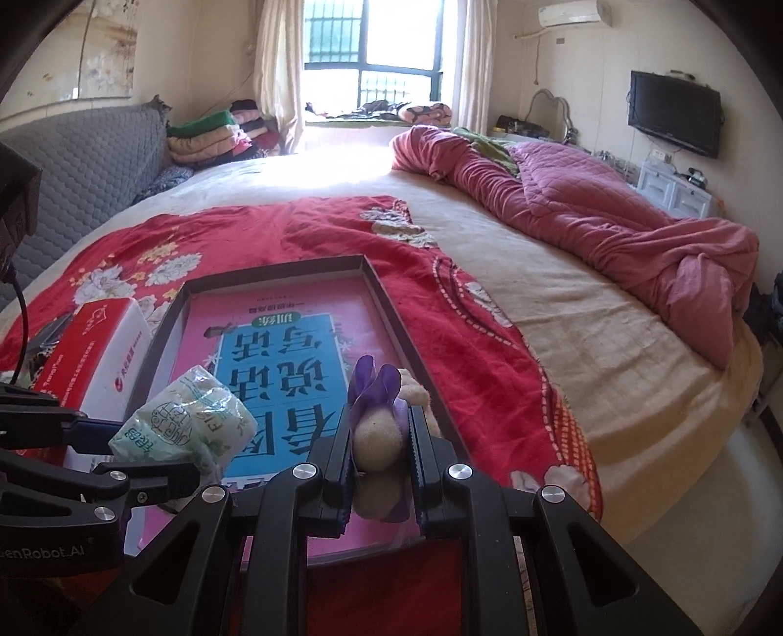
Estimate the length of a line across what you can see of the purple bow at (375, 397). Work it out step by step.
True span ~ 1.9 cm
Edge pixels: (347, 397), (397, 397)
Span in pixels = 397 - 347 = 50 px
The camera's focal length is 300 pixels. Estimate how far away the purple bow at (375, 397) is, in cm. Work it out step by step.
Depth = focal length * true span / span in pixels = 300 * 1.9 / 50 = 11.4 cm
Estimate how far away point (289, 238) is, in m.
0.46
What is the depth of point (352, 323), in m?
0.29
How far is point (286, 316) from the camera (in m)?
0.30
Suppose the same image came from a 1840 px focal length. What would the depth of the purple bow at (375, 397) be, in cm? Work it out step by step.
Depth = focal length * true span / span in pixels = 1840 * 1.9 / 50 = 69.9 cm
